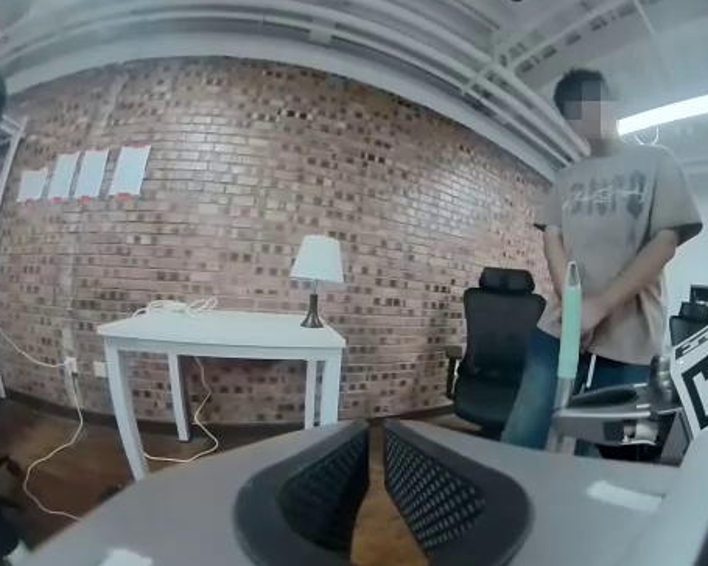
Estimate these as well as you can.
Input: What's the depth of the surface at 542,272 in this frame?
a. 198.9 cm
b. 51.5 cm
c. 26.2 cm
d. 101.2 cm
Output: a.
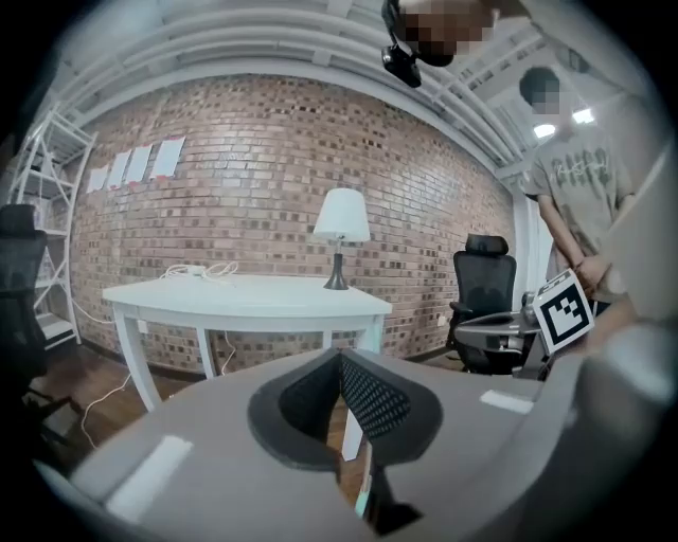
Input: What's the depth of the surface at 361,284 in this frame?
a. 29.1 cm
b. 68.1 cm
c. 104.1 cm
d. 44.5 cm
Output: c.
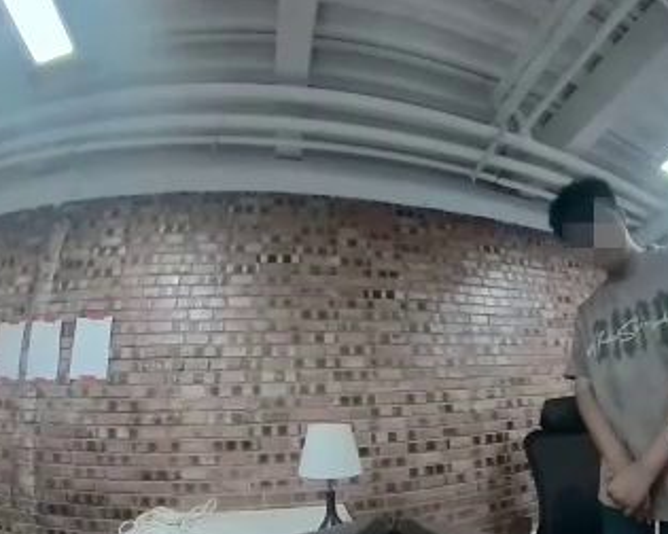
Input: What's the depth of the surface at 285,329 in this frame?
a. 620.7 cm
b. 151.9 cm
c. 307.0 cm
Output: b.
